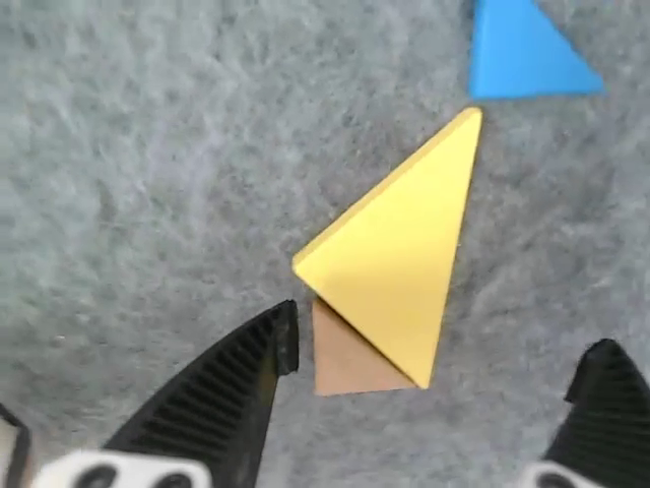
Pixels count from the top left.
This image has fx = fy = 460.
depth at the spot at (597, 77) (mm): 125
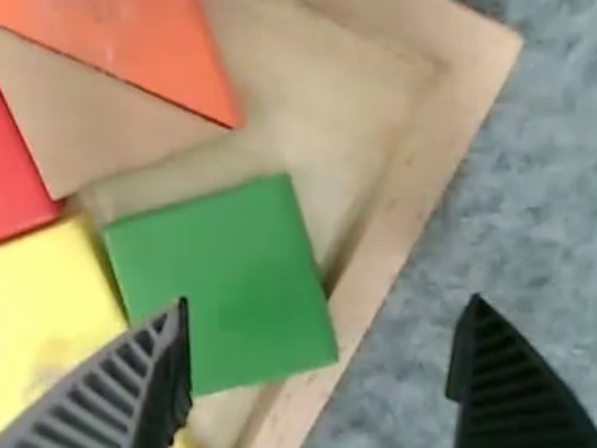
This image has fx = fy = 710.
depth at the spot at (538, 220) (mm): 144
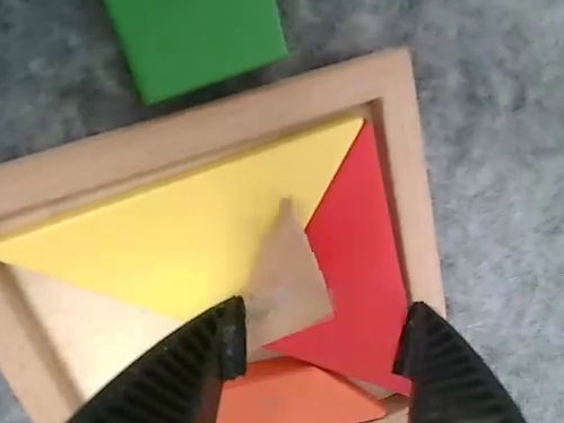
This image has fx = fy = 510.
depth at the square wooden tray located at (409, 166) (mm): 139
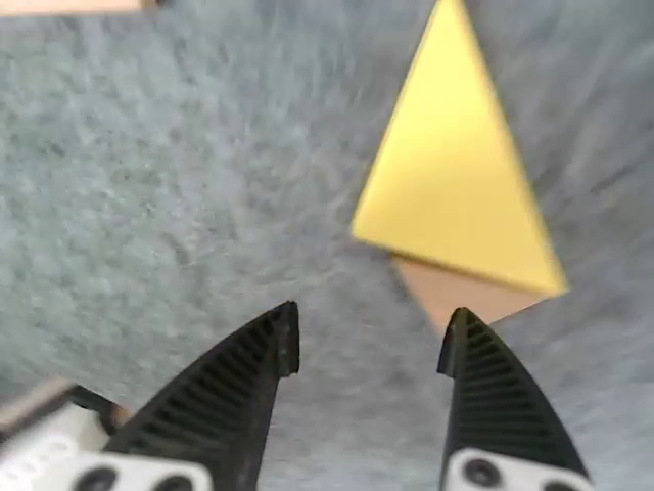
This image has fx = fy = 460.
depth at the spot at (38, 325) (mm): 170
